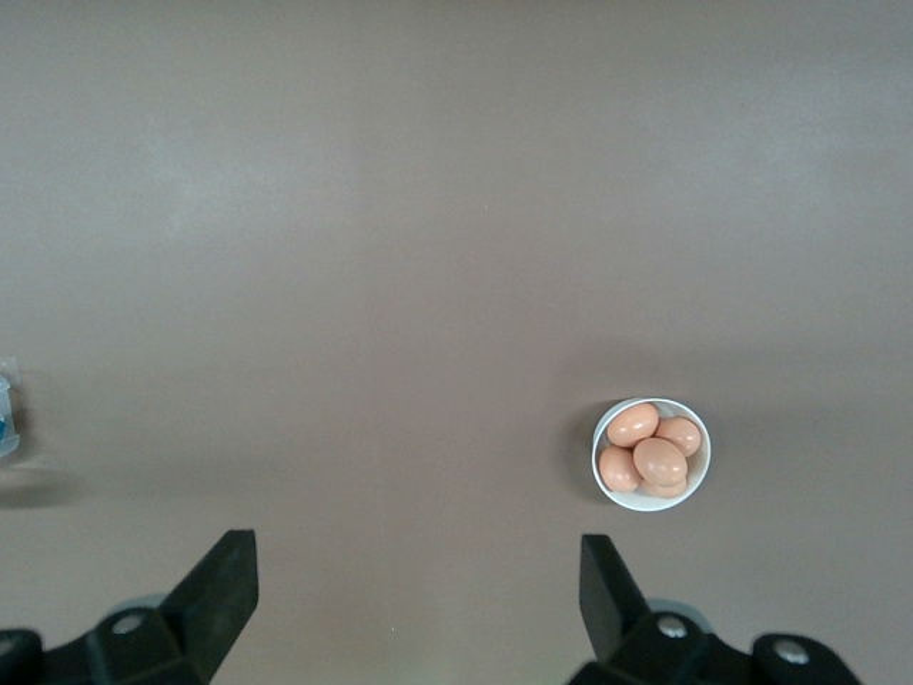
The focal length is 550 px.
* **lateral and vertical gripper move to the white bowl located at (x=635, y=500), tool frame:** right 191 mm and down 141 mm
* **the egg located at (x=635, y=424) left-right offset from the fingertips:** right 187 mm
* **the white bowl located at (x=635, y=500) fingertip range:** 443 mm
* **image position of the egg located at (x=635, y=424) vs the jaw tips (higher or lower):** higher
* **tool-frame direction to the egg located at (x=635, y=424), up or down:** down
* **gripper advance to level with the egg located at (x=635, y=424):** 372 mm
